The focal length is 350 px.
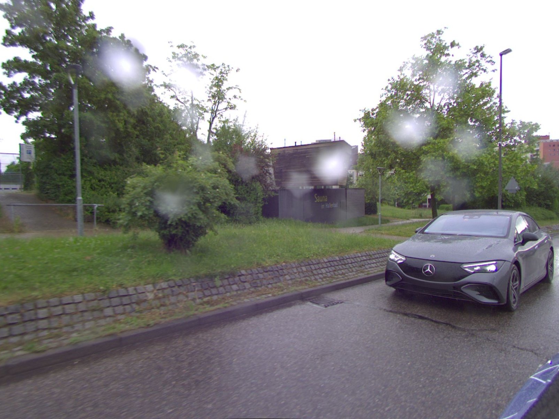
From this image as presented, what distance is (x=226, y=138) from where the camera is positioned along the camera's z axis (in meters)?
24.0

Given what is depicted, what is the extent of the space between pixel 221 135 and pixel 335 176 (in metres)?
10.4

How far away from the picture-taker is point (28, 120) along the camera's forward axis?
13.9m

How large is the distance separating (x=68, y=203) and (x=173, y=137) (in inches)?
378

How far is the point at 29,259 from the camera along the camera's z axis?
15.9ft

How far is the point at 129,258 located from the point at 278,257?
2.73 meters

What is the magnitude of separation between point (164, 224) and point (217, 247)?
151 centimetres

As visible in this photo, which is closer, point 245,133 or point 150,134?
point 150,134

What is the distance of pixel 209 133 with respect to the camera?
87.2 ft

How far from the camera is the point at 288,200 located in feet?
92.6

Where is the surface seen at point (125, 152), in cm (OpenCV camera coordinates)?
(-737, -261, 1624)

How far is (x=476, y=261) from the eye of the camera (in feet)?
17.4

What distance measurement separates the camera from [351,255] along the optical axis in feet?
26.5

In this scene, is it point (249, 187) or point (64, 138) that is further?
point (249, 187)

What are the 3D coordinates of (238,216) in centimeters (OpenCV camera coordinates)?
(-234, 38, 1965)

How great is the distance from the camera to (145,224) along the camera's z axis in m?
6.27

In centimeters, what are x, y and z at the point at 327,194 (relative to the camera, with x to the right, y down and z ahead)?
(459, -140, 3375)

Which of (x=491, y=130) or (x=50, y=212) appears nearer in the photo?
(x=50, y=212)

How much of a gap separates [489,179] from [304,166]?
14.2m

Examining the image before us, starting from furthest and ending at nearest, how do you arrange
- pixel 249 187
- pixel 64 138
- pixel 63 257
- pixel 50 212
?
pixel 249 187 > pixel 64 138 > pixel 50 212 > pixel 63 257

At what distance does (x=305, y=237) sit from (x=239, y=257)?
290 centimetres

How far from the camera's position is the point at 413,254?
5.88 m

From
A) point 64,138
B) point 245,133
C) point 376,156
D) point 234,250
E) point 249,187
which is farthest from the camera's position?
point 376,156
